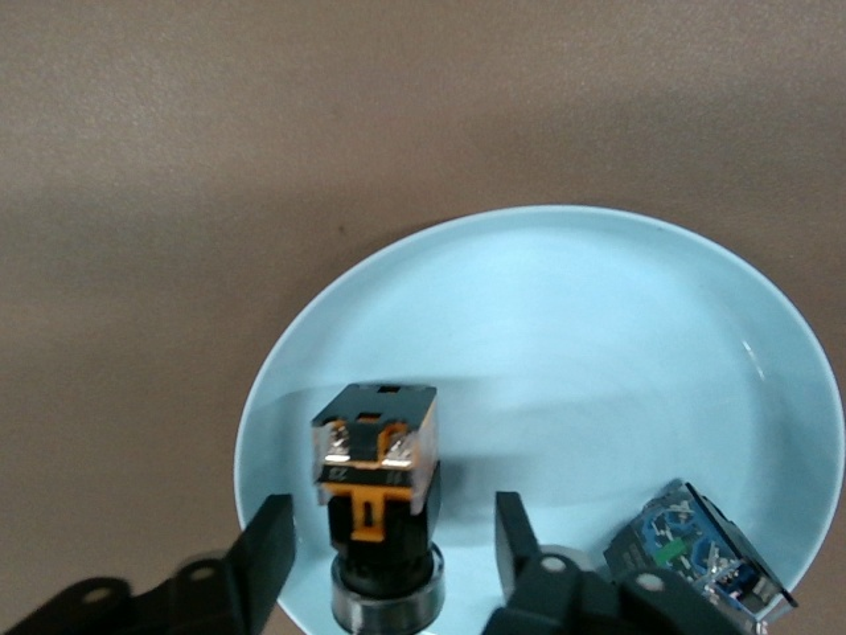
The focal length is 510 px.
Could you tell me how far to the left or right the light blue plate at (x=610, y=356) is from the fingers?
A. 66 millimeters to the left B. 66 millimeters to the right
B. 66 millimeters to the right
